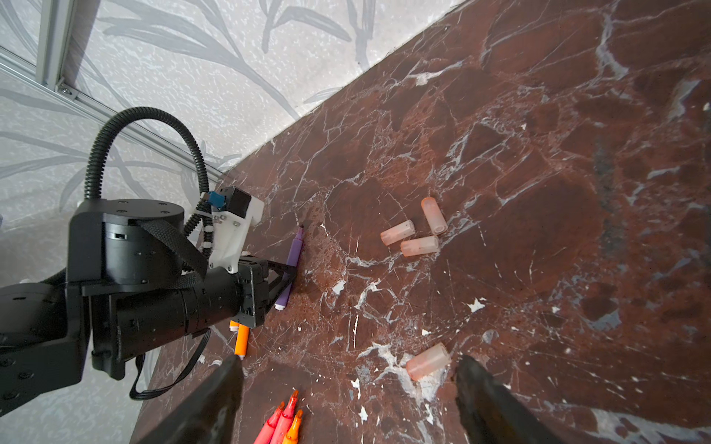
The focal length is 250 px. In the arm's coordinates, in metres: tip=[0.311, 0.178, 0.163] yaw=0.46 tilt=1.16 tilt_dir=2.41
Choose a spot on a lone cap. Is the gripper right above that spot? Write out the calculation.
Lone cap: pixel (427, 361)
Where the gripper would land: (469, 376)
Gap right in the picture ≈ -0.027 m
Gap up in the picture ≈ 0.010 m
Picture right, in the arm's axes = (cos(yaw), sin(yaw)) = (cos(0.46), sin(0.46)) = (0.896, 0.444)
Picture up, in the arm's axes = (-sin(yaw), cos(yaw)) = (-0.444, 0.896)
Move = gap right × picture right + gap up × picture up = -0.027 × (0.896, 0.444) + 0.010 × (-0.444, 0.896) = (-0.029, -0.003) m
Goal = tip + move = (0.311, 0.178) + (-0.029, -0.003) = (0.282, 0.175) m
Length of the move = √((-0.029)² + (-0.003)²) = 0.029 m
Lined up (within 0.02 m)? 0.029 ≥ 0.02, so no
